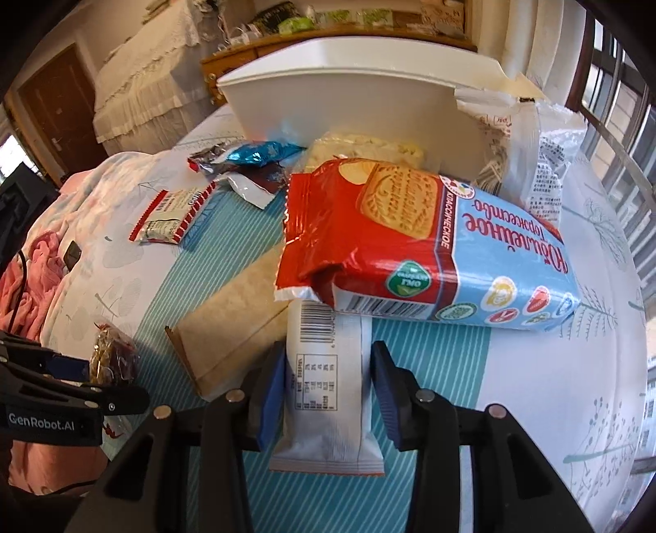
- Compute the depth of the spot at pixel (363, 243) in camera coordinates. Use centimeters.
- It's about 7.6 cm away.
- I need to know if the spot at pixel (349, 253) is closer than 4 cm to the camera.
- no
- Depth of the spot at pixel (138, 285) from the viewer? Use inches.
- Close to 6.7 in.
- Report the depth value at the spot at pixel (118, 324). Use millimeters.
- Roughly 155 mm.
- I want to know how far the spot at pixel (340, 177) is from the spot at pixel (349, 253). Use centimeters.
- I get 3.3 cm.
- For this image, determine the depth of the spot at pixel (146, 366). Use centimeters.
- It's roughly 13.6 cm from the lens.
